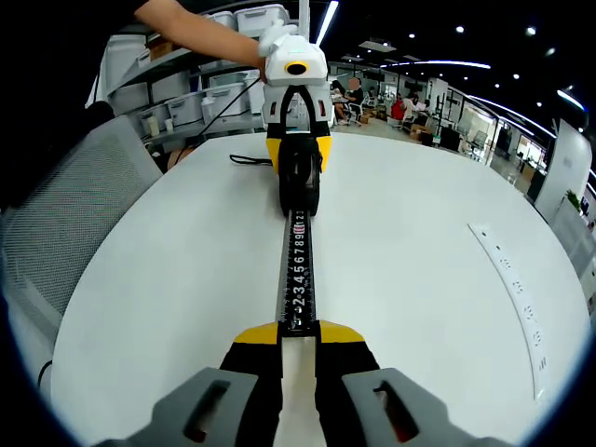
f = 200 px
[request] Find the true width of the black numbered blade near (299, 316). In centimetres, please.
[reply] 2.2 cm
